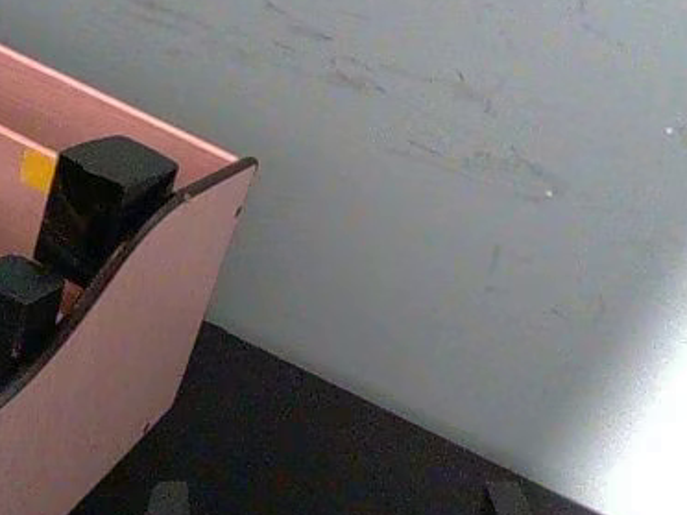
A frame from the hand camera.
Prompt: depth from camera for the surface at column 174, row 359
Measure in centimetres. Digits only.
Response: 32.2

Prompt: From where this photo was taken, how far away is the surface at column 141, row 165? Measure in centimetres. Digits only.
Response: 22.9

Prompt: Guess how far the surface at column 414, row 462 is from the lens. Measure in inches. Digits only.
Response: 15.9

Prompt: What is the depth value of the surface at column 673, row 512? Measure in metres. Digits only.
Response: 0.454

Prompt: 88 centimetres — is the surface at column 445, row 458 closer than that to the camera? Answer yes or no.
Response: yes

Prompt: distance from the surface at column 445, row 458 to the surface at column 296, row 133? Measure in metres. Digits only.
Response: 0.206

